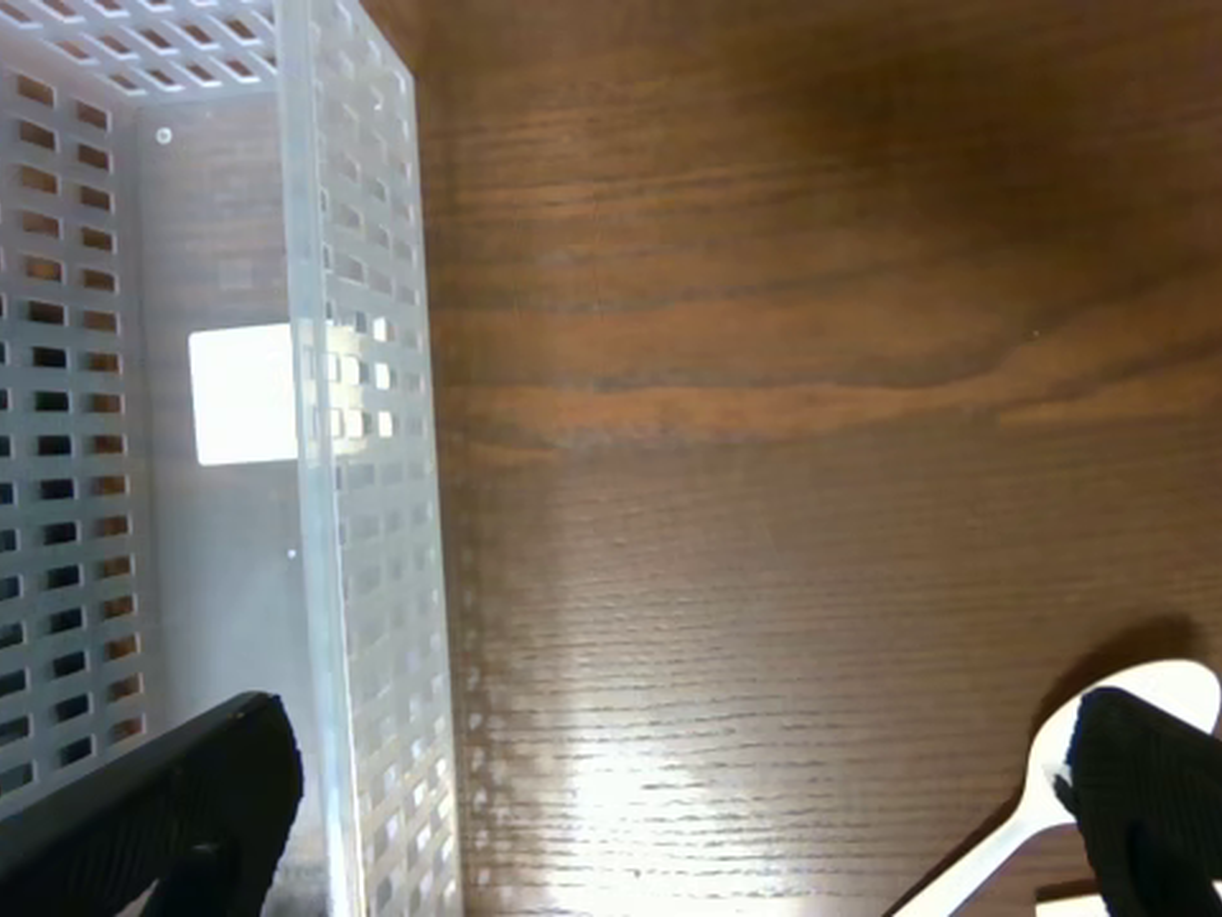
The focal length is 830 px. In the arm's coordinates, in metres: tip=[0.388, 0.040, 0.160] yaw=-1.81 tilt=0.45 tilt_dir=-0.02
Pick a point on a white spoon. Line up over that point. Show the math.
White spoon: pixel (1174, 683)
Where the gripper would land: (725, 570)
Offset right in the image ≈ 0.132 m
Offset up in the image ≈ -0.029 m
Image right, in the arm's axes = (cos(yaw), sin(yaw)) = (cos(-1.81), sin(-1.81)) = (-0.237, -0.972)
Image up, in the arm's axes = (-sin(yaw), cos(yaw)) = (0.972, -0.237)
Move = offset right · image right + offset up · image up = 0.132 · (-0.237, -0.972) + (-0.029) · (0.972, -0.237) = (-0.059, -0.121) m
Target = tip + move = (0.388, 0.040) + (-0.059, -0.121) = (0.329, -0.081) m
Distance to move = √((-0.059)² + (-0.121)²) = 0.135 m
Lined up before moving (within 0.02 m)? 0.135 ≥ 0.02, so no
